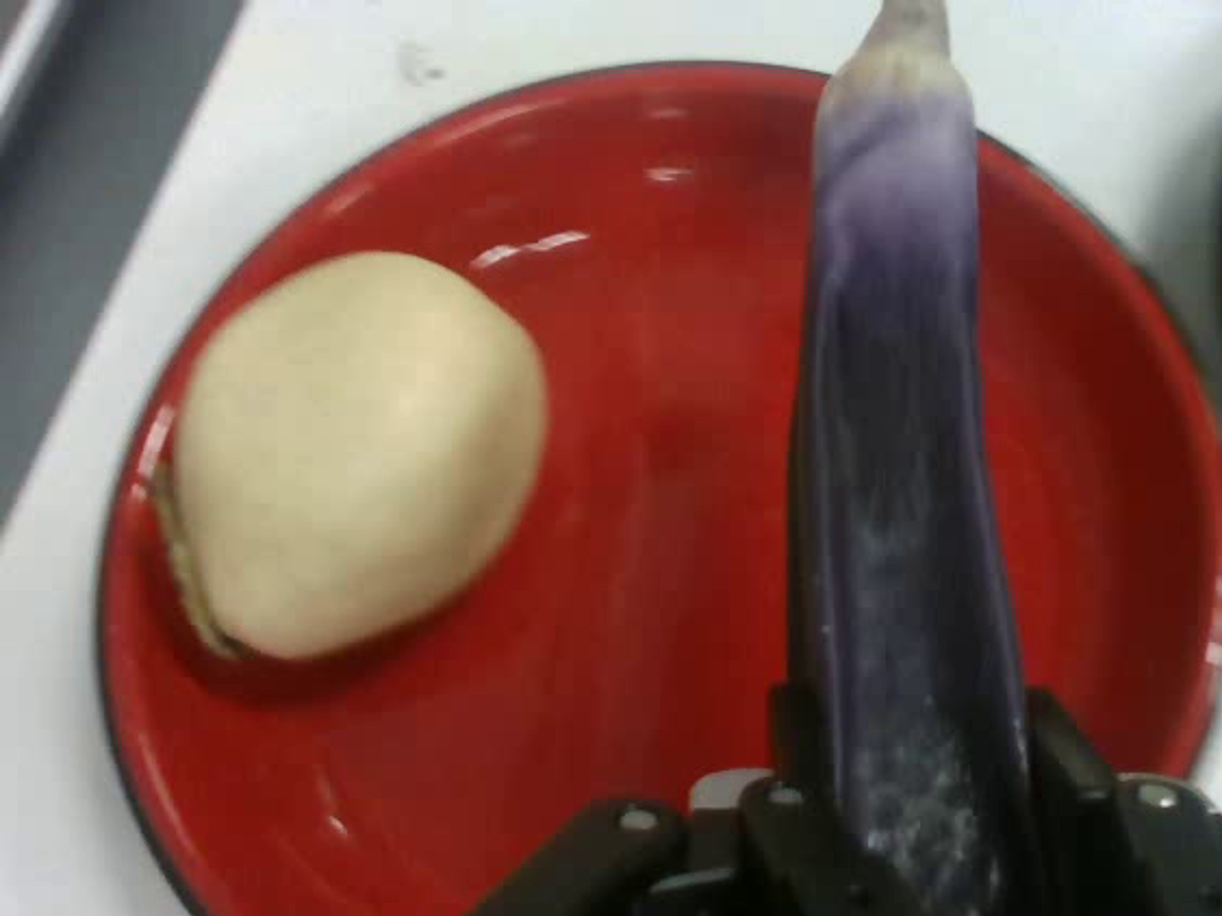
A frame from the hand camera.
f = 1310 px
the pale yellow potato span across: 0.080 metres
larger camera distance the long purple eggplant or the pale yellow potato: The pale yellow potato
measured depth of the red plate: 0.292 metres
